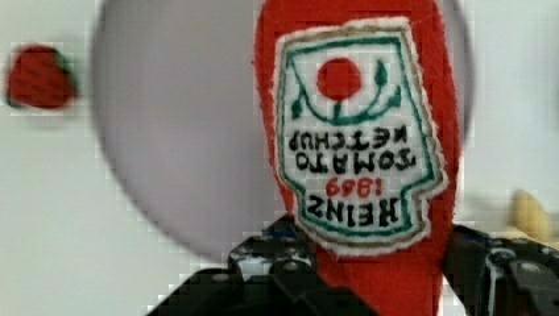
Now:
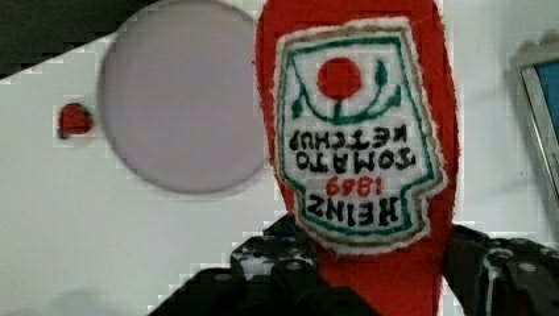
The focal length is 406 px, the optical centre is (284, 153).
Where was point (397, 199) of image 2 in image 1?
moved
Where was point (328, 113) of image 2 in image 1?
moved
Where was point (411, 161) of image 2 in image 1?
moved
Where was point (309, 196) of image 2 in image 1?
moved
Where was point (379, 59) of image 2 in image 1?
moved
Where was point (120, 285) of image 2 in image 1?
out of view
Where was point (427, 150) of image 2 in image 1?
moved
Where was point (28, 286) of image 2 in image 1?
out of view
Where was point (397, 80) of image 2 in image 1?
moved
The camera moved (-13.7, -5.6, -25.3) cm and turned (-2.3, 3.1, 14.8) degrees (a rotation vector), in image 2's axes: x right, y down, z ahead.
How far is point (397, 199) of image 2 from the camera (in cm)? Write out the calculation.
In image 1: it moved, so can't triangulate
Depth ≈ 14.1 cm
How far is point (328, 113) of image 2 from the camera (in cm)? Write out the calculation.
In image 1: it moved, so can't triangulate
Depth ≈ 13.8 cm
